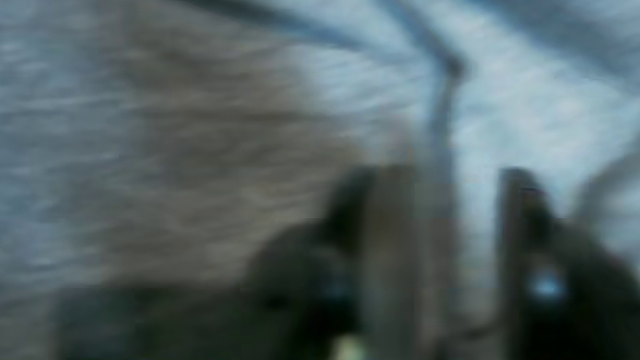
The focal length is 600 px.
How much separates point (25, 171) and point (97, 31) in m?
0.04

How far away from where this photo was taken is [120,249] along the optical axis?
155 mm

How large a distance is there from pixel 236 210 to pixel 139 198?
2.2cm

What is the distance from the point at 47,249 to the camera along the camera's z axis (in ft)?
0.51

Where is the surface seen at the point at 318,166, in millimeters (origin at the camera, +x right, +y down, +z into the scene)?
(1, -3, 158)

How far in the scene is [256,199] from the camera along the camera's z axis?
15.7 centimetres

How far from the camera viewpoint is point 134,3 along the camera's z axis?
0.16 metres

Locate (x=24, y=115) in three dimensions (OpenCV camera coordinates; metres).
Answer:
(-0.065, -0.013, 0.156)

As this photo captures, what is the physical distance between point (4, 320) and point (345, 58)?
0.10 meters

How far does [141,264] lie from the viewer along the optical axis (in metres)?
0.15

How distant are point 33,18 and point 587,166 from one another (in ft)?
0.47

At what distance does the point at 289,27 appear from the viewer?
160 millimetres

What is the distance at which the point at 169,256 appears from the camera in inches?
6.09

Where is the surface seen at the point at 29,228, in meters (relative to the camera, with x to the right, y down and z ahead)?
(-0.065, 0.012, 0.156)

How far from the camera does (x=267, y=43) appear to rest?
6.30 inches

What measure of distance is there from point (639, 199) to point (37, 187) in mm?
157

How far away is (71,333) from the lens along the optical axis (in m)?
0.15

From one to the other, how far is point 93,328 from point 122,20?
0.07 meters
